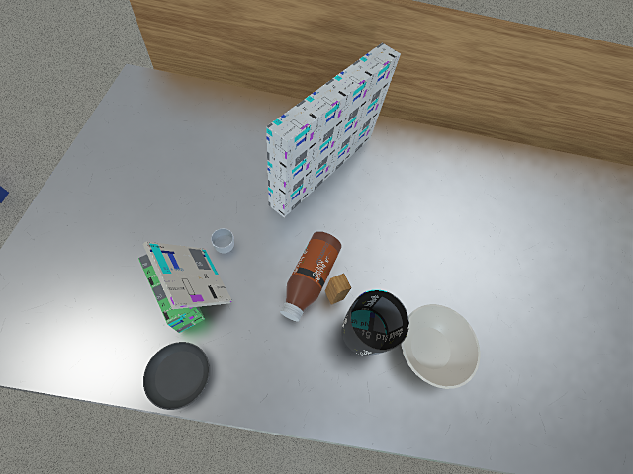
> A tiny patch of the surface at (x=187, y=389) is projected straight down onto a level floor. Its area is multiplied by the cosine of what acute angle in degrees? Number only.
1
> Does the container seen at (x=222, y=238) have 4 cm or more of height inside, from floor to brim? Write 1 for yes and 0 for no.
0
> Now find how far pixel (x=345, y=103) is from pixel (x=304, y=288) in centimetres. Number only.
27
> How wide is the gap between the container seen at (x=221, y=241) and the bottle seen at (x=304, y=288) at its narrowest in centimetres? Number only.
11
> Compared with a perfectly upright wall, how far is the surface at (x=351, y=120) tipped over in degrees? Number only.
0
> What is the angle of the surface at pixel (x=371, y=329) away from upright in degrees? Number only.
90
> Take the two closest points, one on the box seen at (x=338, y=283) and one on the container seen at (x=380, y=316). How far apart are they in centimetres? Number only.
2
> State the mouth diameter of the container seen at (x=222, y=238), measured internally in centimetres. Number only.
3
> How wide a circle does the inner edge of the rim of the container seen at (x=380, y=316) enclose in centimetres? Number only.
7
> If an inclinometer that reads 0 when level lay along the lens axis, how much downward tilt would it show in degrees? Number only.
62
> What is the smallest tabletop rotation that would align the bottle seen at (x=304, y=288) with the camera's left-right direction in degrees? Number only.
65
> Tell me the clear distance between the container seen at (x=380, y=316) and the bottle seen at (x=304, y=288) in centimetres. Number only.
5
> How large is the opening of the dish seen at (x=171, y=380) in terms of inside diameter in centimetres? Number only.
8
